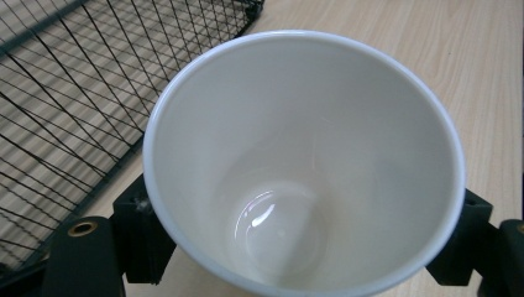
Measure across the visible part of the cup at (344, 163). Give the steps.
Physical span ~ 6.5 cm
Edges: (143, 163), (464, 163)
Span in the image = 464 - 143 = 321 px
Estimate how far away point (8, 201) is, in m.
0.179
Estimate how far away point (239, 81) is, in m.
0.074
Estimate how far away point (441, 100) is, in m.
0.218
